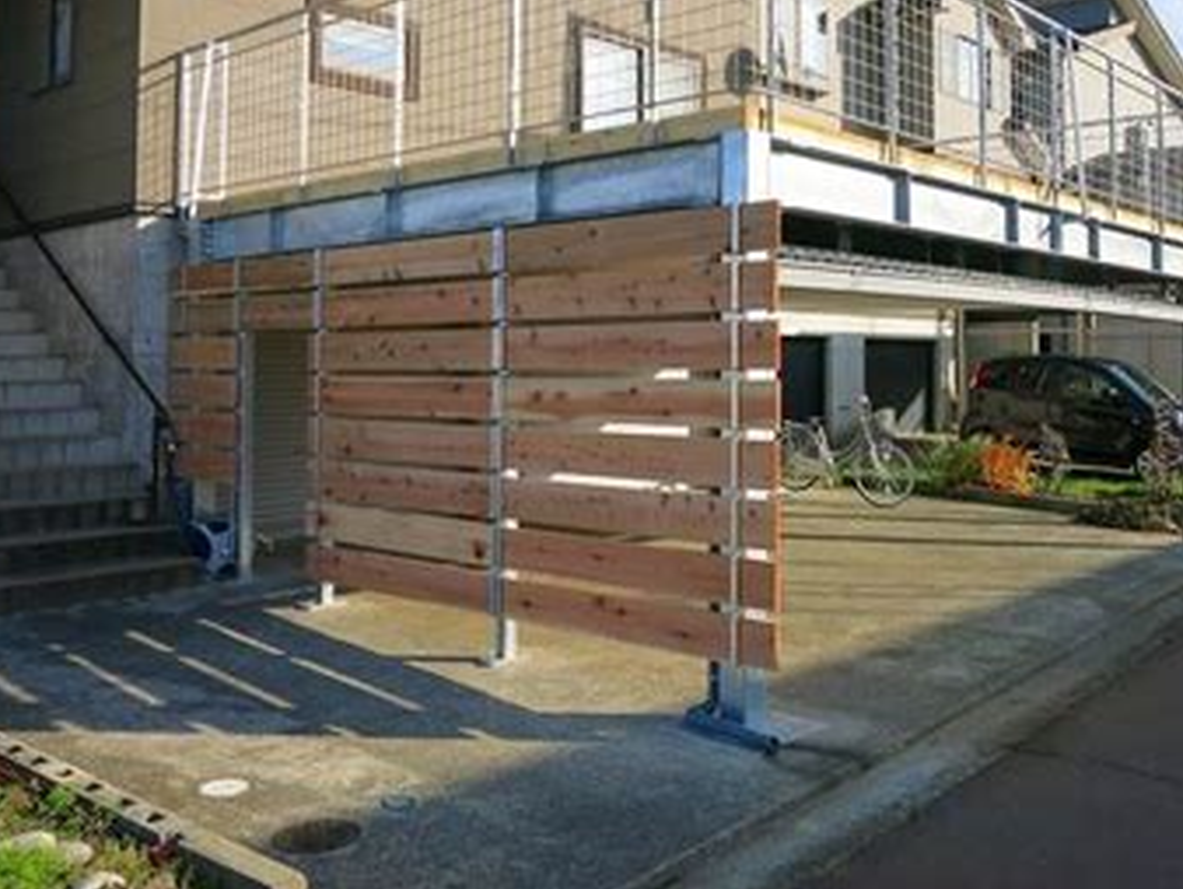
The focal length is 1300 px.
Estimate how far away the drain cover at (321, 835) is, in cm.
481.1
